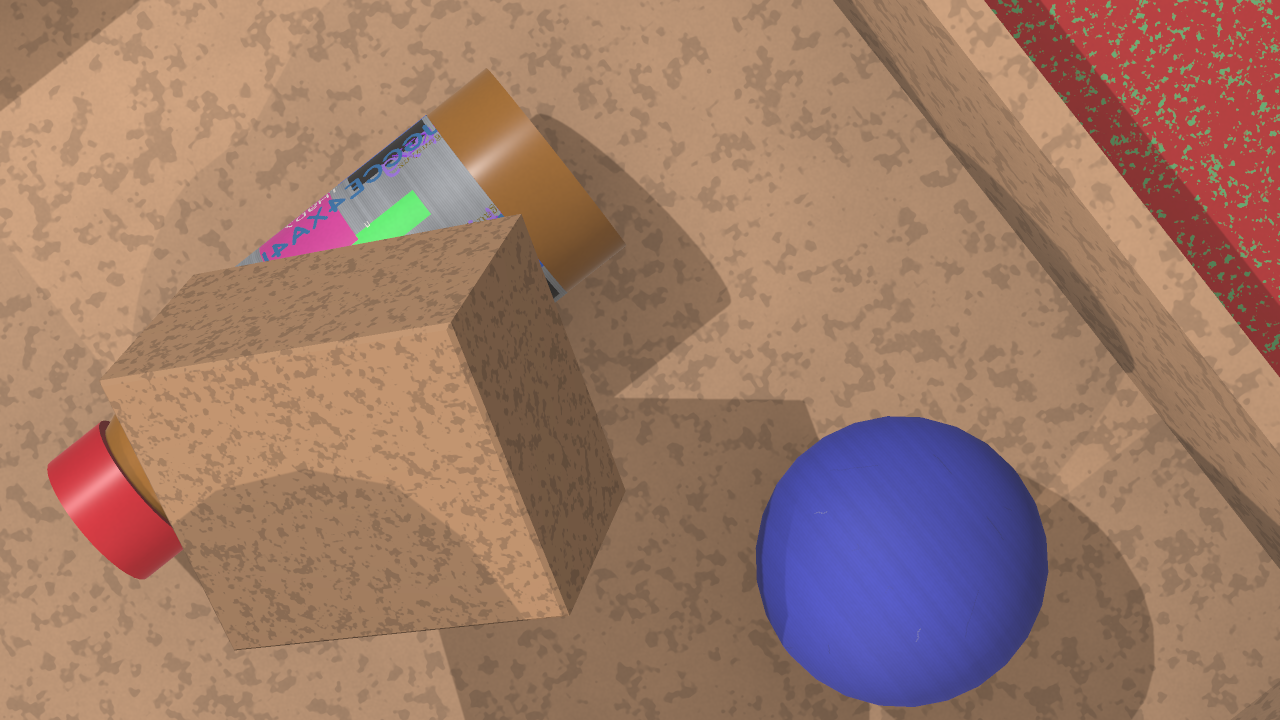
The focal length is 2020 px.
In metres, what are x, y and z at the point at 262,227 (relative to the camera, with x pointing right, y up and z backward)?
(-0.079, 0.028, -0.422)

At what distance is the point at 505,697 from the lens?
16.72 inches

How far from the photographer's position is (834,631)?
375mm

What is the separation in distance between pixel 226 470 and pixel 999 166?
15.8cm

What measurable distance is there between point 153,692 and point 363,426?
128mm

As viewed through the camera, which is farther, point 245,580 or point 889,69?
point 889,69

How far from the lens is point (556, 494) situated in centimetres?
34.1

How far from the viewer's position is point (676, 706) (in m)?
0.425

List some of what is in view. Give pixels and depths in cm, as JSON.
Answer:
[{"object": "ball", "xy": [901, 561], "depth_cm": 36.8}]

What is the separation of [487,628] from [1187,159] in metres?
0.178

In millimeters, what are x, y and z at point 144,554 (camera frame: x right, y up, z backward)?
(-96, -38, -392)

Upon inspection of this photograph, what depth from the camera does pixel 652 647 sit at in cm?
42.4

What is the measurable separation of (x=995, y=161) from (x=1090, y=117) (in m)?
0.045

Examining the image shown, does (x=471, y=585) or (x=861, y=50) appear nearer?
(x=471, y=585)

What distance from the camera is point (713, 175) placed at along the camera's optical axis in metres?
0.422

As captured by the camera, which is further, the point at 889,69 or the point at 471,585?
the point at 889,69

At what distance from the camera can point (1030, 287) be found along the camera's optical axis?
16.64 inches

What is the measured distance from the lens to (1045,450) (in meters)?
0.423
